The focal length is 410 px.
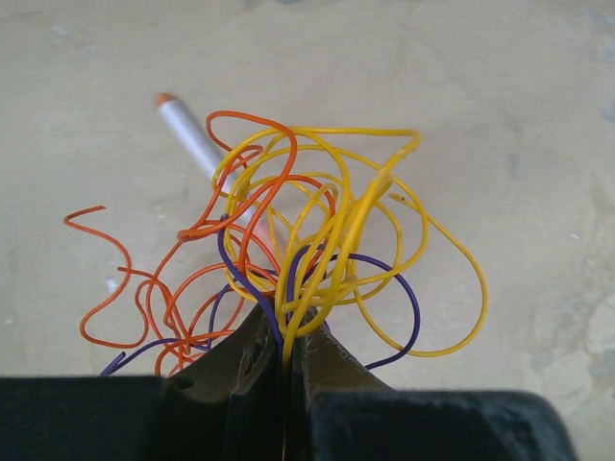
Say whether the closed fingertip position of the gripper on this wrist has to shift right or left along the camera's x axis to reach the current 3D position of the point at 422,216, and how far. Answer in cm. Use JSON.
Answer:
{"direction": "right", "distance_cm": 7.8}

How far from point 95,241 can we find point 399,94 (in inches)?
8.03

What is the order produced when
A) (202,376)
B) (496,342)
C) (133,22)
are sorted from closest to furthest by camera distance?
1. (202,376)
2. (133,22)
3. (496,342)

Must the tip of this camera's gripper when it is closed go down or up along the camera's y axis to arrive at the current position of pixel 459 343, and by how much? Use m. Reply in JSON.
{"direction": "down", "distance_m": 0.046}

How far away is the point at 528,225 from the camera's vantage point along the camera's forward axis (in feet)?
0.861

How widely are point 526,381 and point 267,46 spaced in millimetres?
269

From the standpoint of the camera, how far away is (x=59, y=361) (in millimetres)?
248

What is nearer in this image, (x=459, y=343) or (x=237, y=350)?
(x=237, y=350)

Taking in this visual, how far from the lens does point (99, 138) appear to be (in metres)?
0.244

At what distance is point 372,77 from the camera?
0.252m

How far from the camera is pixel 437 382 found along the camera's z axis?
10.38 inches

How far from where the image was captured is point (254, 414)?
0.061m

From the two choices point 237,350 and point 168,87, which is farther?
point 168,87

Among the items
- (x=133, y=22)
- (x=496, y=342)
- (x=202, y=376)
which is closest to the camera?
(x=202, y=376)

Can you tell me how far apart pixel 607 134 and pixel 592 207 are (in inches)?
1.88

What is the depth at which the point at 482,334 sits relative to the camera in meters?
0.264

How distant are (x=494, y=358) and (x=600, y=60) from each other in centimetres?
20.2

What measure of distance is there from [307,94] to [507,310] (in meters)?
0.187

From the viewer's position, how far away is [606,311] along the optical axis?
26.8 cm

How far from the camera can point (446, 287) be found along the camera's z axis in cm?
26.1

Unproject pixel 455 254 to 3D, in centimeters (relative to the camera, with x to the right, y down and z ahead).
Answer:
(9.4, 1.6, 26.0)

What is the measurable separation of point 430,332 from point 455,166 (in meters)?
0.106

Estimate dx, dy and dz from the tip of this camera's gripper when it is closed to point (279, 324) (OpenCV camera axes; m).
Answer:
(-0.001, -0.001, -0.038)

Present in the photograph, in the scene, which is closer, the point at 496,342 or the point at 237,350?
the point at 237,350

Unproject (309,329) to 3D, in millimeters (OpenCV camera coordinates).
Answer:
(1, 25, 106)

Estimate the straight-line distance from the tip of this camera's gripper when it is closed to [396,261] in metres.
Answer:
0.124

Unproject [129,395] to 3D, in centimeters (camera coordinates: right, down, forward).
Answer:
(-1.4, 1.3, 3.2)
